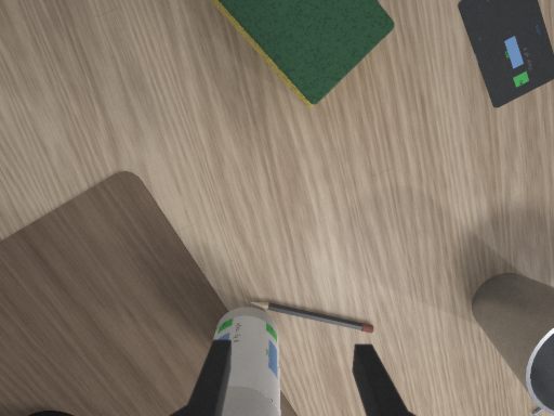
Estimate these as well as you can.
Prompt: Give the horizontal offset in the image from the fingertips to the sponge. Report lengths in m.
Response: right by 0.015 m

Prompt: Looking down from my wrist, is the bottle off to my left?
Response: yes

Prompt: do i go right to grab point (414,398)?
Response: yes

